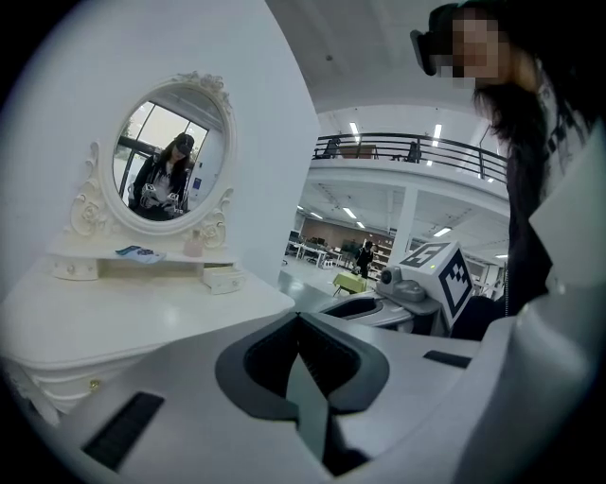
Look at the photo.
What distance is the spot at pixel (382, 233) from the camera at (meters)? 4.628 m.
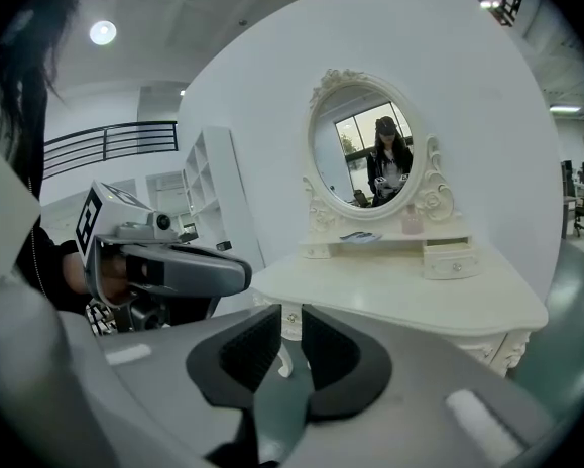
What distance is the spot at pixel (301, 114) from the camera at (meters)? 0.688 m.
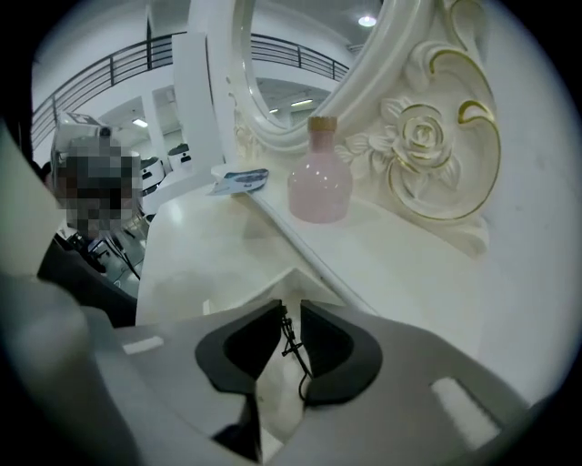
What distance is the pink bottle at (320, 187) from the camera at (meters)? 0.132 m.
